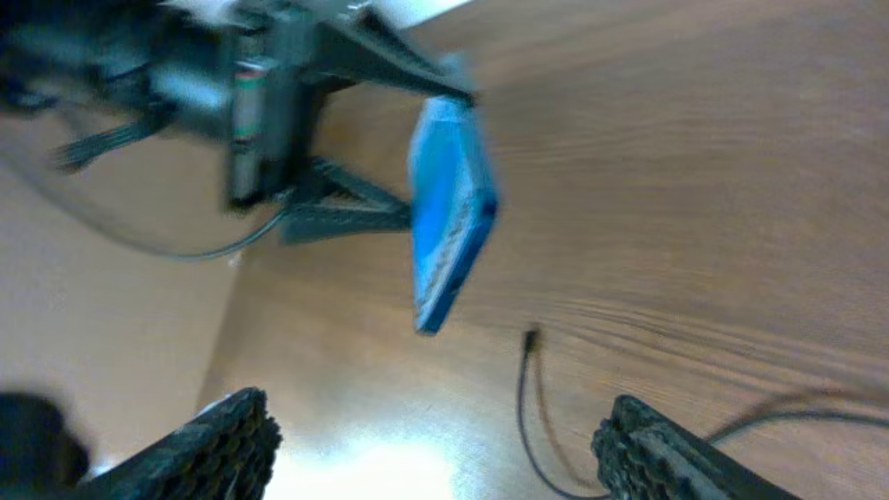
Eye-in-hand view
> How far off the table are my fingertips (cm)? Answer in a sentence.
The tips are 27.8 centimetres up.
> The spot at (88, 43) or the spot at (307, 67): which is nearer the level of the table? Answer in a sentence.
The spot at (307, 67) is lower.
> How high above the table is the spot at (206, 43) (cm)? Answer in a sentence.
Its height is 31.7 centimetres.
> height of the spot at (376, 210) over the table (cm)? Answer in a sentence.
Its height is 21.0 centimetres.
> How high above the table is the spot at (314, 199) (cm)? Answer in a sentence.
Its height is 23.9 centimetres.
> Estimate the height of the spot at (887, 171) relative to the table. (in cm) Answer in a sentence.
It's 0.0 centimetres up.
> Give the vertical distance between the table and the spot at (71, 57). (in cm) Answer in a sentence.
Its height is 35.4 centimetres.
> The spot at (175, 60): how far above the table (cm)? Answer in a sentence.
It's 32.4 centimetres up.
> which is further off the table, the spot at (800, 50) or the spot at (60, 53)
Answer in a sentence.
It's the spot at (60, 53).
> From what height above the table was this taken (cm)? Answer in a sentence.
The camera is at 35.1 centimetres.
